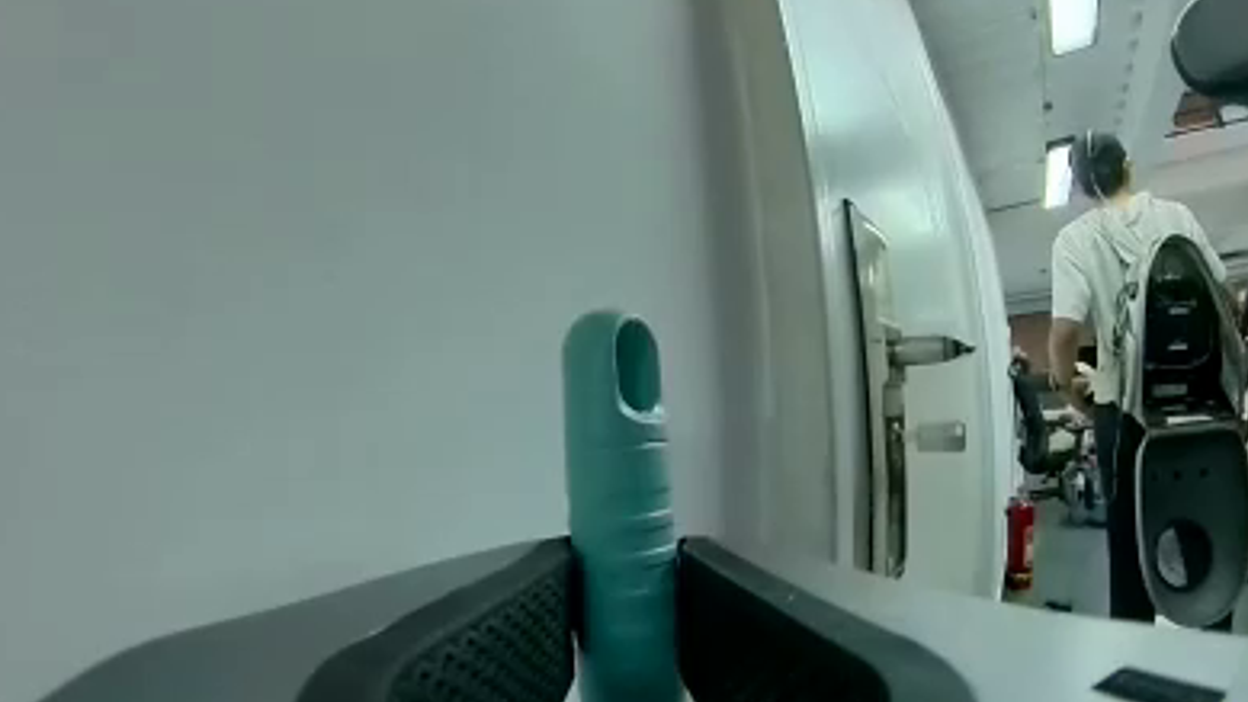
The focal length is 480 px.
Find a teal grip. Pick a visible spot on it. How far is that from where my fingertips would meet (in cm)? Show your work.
Where the fingertips would meet: at (659, 535), depth ~ 11.0 cm
Teal grip: at (617, 488), depth ~ 9.2 cm
Forward = object depth - fingertip depth = 9.2 - 11.0 = -1.8 cm
Right of the fingertips ~ -1.0 cm
Down from the fingertips ~ -1.9 cm
Straight-line distance = sqrt(forward**2 + right**2 + down**2) = sqrt((-1.8)**2 + (-1.0)**2 + (-1.9)**2) = 2.8 cm
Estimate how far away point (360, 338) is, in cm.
10.2
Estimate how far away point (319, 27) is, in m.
0.099
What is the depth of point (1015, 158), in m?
3.166
